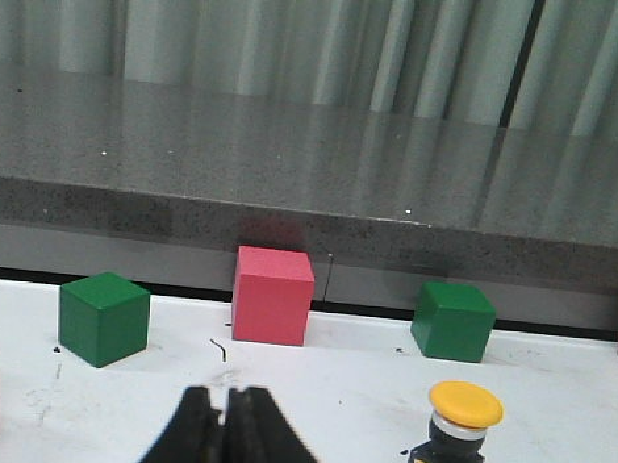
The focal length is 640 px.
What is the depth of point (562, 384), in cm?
52.5
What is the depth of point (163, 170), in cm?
61.2
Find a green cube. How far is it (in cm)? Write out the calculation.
Position in the image: (105, 309)
Opposite edges: (104, 272), (104, 365)
Span in the image = 365 - 272 = 93 px
True span ~ 7.1 cm
Distance = focal length * true span / span in the image = 640 * 7.1 / 93 = 48.9 cm
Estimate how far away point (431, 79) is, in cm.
113.5
